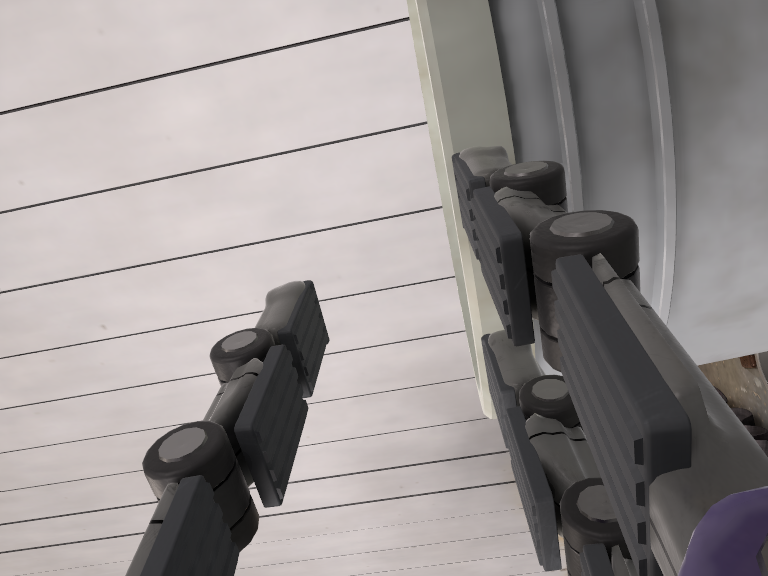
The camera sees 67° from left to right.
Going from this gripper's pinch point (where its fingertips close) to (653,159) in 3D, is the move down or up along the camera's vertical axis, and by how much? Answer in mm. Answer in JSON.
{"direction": "up", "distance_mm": 54}

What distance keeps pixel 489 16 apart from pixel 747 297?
146 mm

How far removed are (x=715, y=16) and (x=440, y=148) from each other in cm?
28.2

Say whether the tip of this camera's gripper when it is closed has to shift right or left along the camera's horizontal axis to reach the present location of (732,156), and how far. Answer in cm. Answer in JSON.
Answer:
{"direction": "right", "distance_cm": 11.3}

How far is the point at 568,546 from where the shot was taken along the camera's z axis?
10.6 centimetres

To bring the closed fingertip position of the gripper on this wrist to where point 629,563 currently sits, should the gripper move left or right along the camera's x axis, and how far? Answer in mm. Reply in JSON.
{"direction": "right", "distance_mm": 39}

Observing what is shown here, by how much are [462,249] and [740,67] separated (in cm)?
10.6

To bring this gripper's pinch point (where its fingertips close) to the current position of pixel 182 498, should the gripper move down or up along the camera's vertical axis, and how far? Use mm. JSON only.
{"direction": "down", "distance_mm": 22}

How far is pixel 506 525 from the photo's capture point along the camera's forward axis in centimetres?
123.8

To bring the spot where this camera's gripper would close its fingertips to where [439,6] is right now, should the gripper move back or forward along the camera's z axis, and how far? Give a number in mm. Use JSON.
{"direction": "forward", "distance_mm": 38}

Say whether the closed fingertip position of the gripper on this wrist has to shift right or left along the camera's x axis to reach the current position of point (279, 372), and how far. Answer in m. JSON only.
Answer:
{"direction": "left", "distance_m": 0.025}

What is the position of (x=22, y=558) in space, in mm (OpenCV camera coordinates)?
(-795, 595, 1266)

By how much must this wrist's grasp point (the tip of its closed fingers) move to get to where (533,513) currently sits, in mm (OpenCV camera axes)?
(26, 33, -35)

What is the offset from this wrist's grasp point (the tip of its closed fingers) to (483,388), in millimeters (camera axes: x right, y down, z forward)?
(40, 32, 99)

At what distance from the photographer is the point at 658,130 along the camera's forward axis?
0.606 feet

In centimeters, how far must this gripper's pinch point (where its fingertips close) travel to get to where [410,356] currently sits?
73.8

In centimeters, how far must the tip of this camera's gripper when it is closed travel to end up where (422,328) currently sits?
69.7

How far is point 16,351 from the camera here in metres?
0.843

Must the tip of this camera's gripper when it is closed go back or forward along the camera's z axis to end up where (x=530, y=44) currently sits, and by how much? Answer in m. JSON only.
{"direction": "forward", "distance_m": 0.041}

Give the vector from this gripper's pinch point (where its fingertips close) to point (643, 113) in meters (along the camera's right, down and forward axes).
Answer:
(0.082, -0.068, 0.042)
